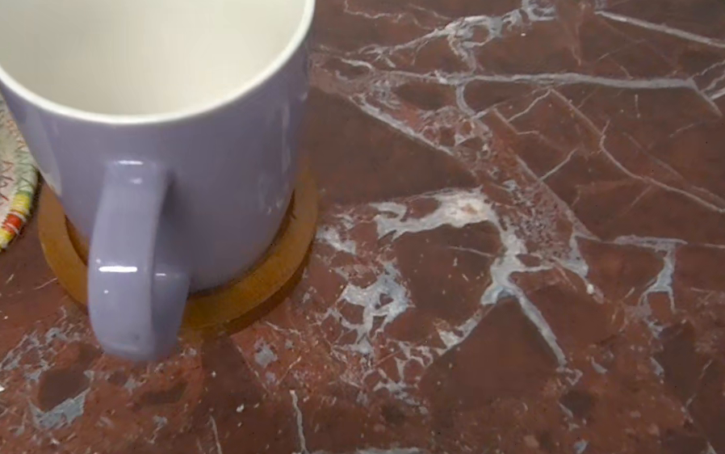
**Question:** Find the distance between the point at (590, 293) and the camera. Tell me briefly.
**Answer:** Depth: 227 mm.

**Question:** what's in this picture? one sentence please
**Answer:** a light purple mug with a white inside sits on a round brown coaster on a reddish-brown marbled surface, with the edge of something colorful and woven-looking at the left.

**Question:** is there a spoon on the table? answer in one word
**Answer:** no

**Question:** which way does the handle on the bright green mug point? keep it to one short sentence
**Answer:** the mug is actually light purple, not green, and its handle points toward the bottom of the picture.

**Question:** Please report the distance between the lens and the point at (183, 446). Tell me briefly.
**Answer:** Close to 168 mm.

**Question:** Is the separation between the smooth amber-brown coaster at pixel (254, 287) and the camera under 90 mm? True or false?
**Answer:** False

